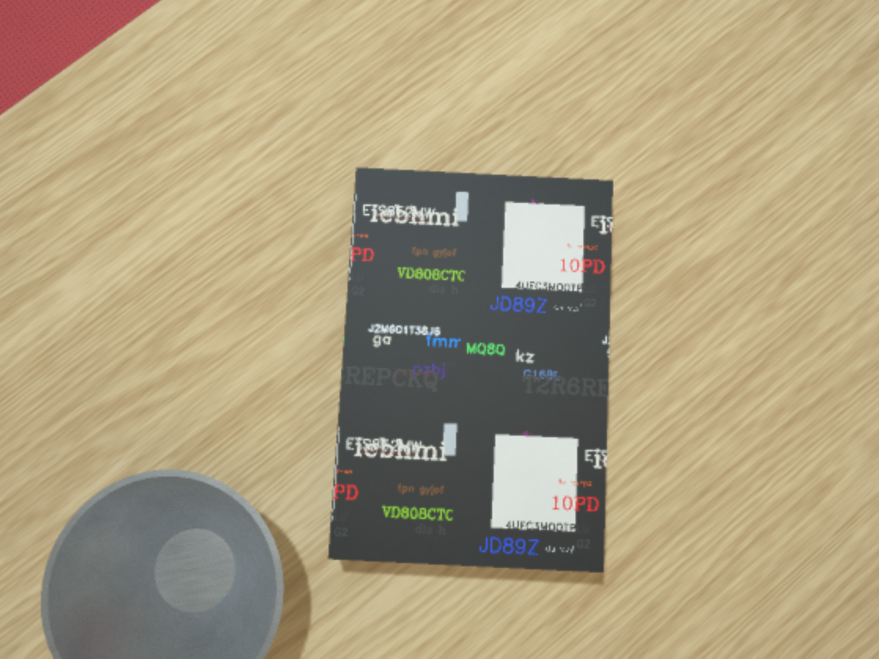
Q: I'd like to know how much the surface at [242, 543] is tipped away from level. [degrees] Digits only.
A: 51
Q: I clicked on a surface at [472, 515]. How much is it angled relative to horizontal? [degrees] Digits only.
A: 0
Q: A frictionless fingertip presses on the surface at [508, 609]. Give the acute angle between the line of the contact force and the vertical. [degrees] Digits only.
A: 0
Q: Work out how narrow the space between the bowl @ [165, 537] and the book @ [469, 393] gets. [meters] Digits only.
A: 0.029
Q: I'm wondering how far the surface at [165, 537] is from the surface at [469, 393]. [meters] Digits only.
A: 0.214
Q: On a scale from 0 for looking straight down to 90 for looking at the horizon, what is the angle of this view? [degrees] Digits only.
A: 4
